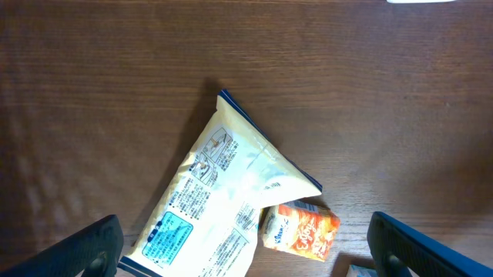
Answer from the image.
<question>Is the white bag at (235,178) right of the gripper or left of it?</question>
<answer>Left</answer>
<question>Under 300 mm from my fingertips to the orange carton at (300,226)? (yes/no)</question>
<answer>Yes</answer>
<question>how far ahead along the gripper direction is the white bag</question>
<answer>118 mm</answer>
